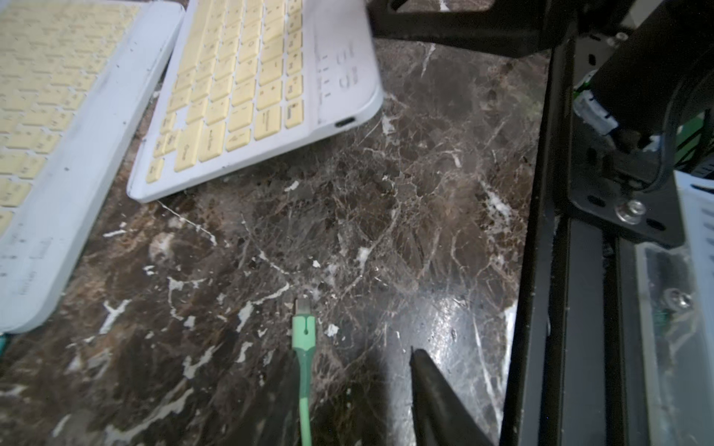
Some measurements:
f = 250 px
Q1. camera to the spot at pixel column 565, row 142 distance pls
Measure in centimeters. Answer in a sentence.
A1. Its depth is about 17.8 centimetres.

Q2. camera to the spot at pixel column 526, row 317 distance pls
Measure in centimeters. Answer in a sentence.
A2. Its depth is about 13.4 centimetres.

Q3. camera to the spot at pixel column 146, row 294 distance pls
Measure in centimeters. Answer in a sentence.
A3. Its depth is about 12.5 centimetres.

